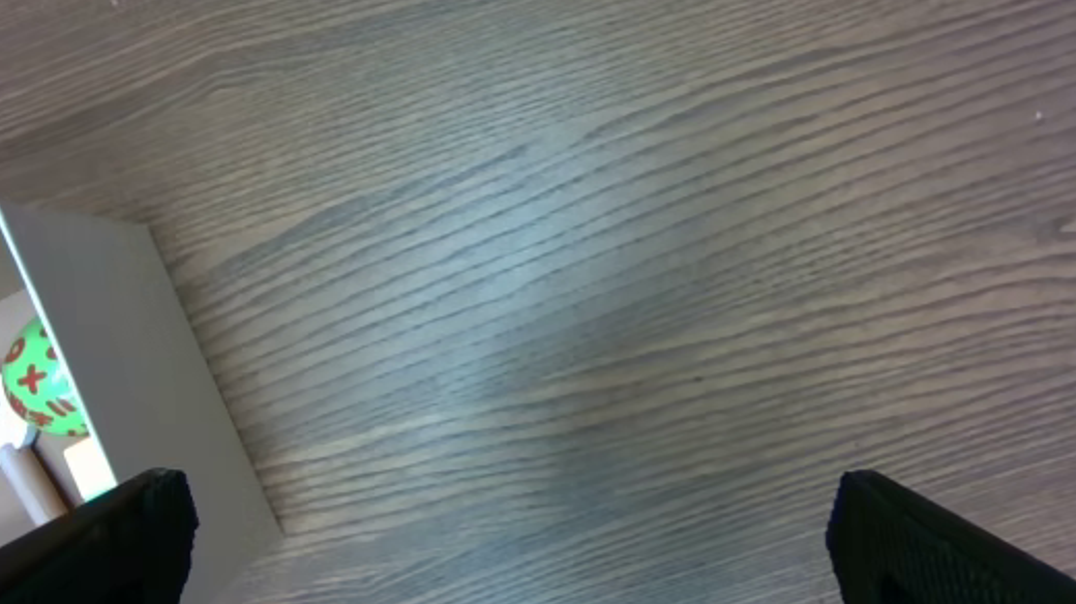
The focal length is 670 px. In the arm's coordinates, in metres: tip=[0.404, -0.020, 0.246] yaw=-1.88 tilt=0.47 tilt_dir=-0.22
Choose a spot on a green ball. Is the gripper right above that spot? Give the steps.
Green ball: at (40, 391)
Where the gripper would land: (525, 350)
Offset right in the image ≈ -0.216 m
Offset up in the image ≈ -0.017 m
Image right, in the arm's axes = (cos(yaw), sin(yaw)) = (cos(-1.88), sin(-1.88)) = (-0.304, -0.953)
Image up, in the arm's axes = (-sin(yaw), cos(yaw)) = (0.953, -0.304)
Move = offset right × image right + offset up × image up = -0.216 × (-0.304, -0.953) + (-0.017) × (0.953, -0.304) = (0.049, 0.211) m
New position = tip + move = (0.404, -0.020) + (0.049, 0.211) = (0.453, 0.191) m
Distance to move = √(0.049² + 0.211²) = 0.217 m
Lined up (within 0.02 m)? 0.217 ≥ 0.02, so no
